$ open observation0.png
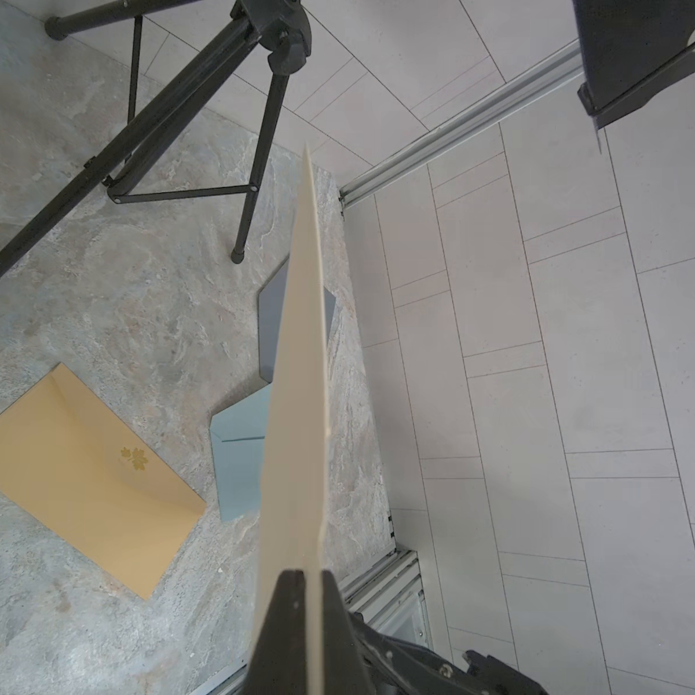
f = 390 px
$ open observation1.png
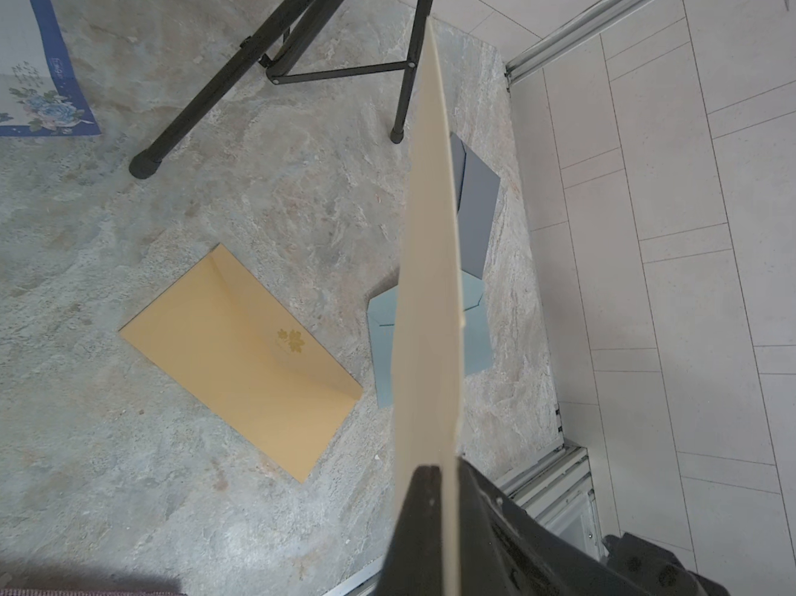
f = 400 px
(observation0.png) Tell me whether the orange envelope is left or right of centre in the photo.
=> left
